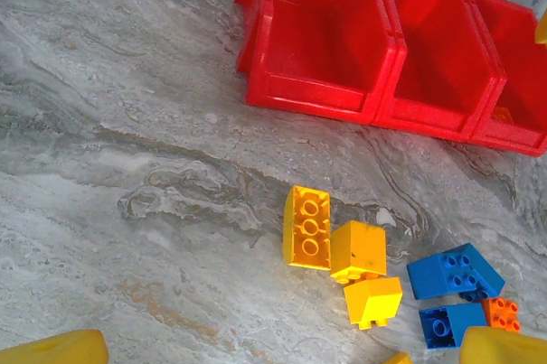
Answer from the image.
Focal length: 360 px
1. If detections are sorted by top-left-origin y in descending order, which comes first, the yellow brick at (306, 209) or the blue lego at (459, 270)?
The blue lego.
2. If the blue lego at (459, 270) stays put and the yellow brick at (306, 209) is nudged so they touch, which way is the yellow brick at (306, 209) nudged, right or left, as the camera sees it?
Right.
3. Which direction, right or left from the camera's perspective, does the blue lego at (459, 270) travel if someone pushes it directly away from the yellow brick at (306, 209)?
Right.
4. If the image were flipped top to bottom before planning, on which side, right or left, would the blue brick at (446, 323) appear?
Right.
